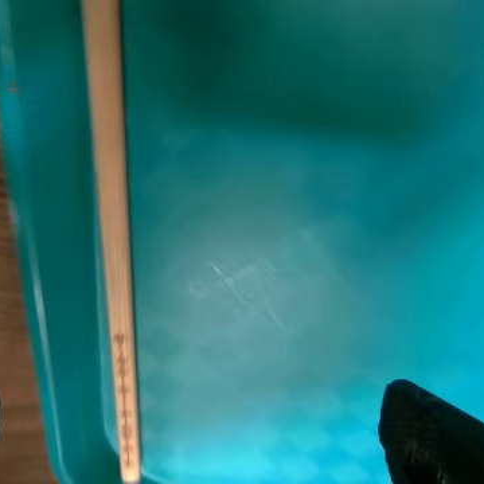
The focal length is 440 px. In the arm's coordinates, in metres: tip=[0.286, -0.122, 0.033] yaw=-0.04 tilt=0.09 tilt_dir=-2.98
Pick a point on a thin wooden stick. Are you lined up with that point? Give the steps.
Thin wooden stick: pixel (110, 102)
Spot straight below the gripper: (199, 299)
Error right in the picture ≈ -0.020 m
Error up in the picture ≈ 0.056 m
Picture right, in the arm's axes = (cos(yaw), sin(yaw)) = (cos(-0.04), sin(-0.04)) = (0.999, -0.040)
Picture up, in the arm's axes = (-sin(yaw), cos(yaw)) = (0.040, 0.999)
Move = error right · picture right + error up · picture up = -0.020 · (0.999, -0.040) + 0.056 · (0.040, 0.999) = (-0.018, 0.057) m
Goal = tip + move = (0.286, -0.122) + (-0.018, 0.057) = (0.268, -0.065) m
Distance to move = √((-0.018)² + 0.057²) = 0.060 m
Lined up (within 0.02 m)? 0.060 ≥ 0.02, so no
